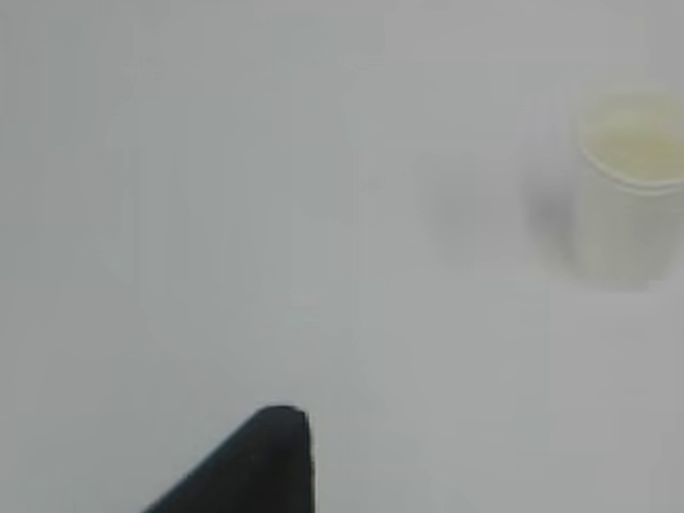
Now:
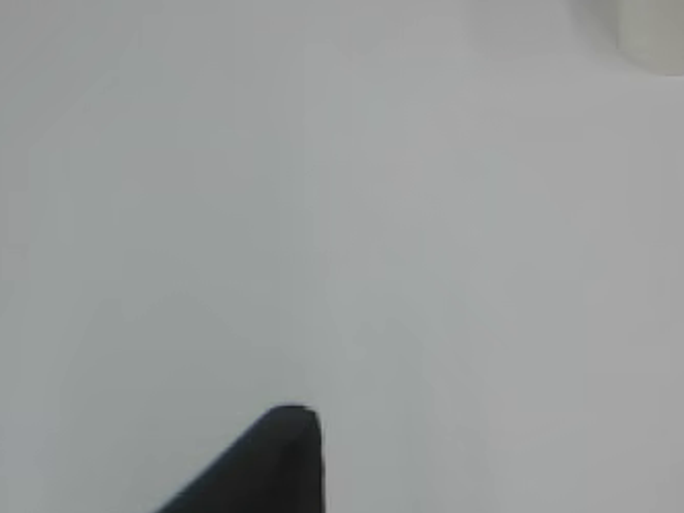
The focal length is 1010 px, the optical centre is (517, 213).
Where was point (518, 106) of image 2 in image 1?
[475, 319]
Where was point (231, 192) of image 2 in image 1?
[193, 399]
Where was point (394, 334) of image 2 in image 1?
out of view
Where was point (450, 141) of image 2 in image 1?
[409, 352]
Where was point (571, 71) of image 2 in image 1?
[527, 286]
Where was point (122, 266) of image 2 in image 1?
[78, 474]
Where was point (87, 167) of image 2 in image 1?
[52, 371]
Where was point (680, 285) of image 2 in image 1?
[628, 503]
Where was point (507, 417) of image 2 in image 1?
out of view
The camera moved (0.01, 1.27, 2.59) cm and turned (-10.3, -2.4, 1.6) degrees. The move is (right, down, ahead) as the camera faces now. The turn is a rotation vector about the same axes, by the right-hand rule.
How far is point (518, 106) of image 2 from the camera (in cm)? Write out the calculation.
In image 1: (475, 319)
Lens distortion: small
Corrected for the turn = (475, 319) rotated by (10.3, 2.4, -1.6) degrees = (518, 137)
Shift in y = 137 − 106 = 31 px
Pixels from centre = 137 − 213 = -76 px
Depth = (focal length × move down − pixels from centre × move ahead) ÷ shift = (1010 × 1.27 − (-76) × 2.59) ÷ 31 = (1282.7 − (-196.84)) ÷ 31 = 1479.54 ÷ 31 = 47.7 cm
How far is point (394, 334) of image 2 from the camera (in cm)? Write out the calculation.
In image 1: out of view, so can't triangulate
Estimated depth ≈ 40.7 cm
